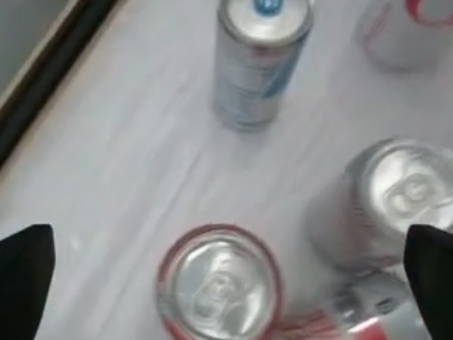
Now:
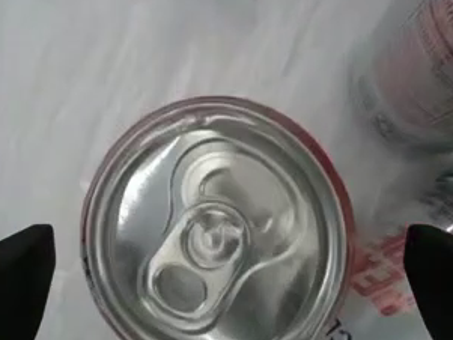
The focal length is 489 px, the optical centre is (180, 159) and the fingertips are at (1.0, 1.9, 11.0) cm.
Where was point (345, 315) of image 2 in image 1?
out of view
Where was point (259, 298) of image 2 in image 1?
[236, 319]
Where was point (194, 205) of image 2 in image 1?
[215, 272]
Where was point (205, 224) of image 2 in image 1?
[218, 282]
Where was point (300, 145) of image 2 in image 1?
[264, 257]
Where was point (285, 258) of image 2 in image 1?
[250, 303]
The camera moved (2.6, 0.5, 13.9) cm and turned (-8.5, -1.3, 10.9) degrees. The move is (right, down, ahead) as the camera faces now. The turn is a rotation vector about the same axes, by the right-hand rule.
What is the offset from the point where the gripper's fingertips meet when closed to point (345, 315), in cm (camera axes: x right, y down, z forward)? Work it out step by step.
Same point in image 1: out of view, so can't triangulate
Depth: about 16.2 cm
Right of the camera = (x - centre x) * depth / focal length = (345 - 180) * 16.2 / 489 = 5.5 cm
Down from the camera = (y - centre y) * depth / focal length = (315 - 159) * 16.2 / 489 = 5.2 cm
Offset = (right, down, depth) - fingertips = (5.5, 5.2, 16.2) - (1.0, 1.9, 11.0) = (4.5, 3.3, 5.2) cm
Between the fingers? no
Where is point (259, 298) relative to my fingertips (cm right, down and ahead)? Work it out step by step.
Same point in image 1: (236, 319)
Lens distortion: small
With the camera's turn undone = (236, 319) rotated by (8.5, 1.3, -10.9) degrees = (267, 229)
Shift in y = 229 - 298 = -69 px
Pixels from centre = 229 - 159 = 70 px
Depth = (focal length * move down - pixels from centre * move ahead) / shift = (489 * 0.5 - 70 * 13.9) / (-69) = (244.5 - 973) / (-69) = -728.5 / (-69) = 10.6 cm
Right of the camera = (x - centre x) * depth / focal length = (259 - 180) * 10.6 / 489 = 1.7 cm
Down from the camera = (y - centre y) * depth / focal length = (298 - 159) * 10.6 / 489 = 3.0 cm
Offset = (right, down, depth) - fingertips = (1.7, 3.0, 10.6) - (1.0, 1.9, 11.0) = (0.7, 1.1, -0.4) cm
Between the fingers? yes
